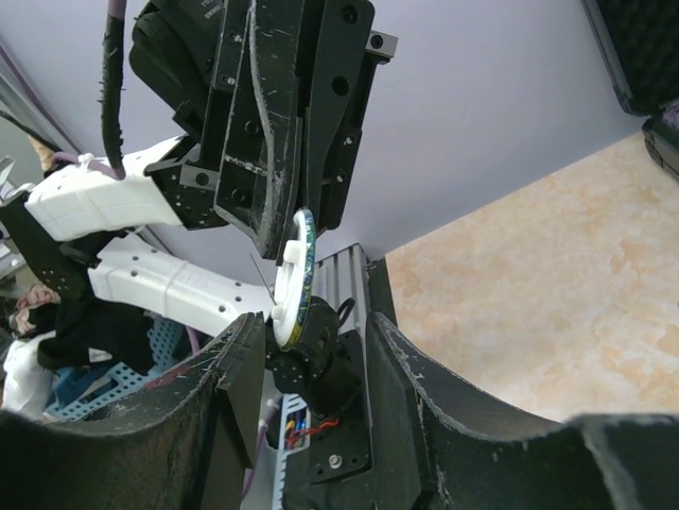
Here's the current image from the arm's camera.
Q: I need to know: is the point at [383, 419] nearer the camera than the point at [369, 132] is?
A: Yes
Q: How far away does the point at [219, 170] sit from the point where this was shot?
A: It's 22.0 cm away.
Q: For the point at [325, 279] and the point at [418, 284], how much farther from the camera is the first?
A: The point at [325, 279] is farther by 12.3 cm.
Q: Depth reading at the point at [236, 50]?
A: About 19.5 cm from the camera.
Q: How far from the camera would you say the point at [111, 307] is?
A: Around 67.0 cm.
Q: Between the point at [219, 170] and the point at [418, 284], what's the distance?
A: I'd say 45.0 cm.
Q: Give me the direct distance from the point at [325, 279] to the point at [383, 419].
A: Approximately 65.2 cm.
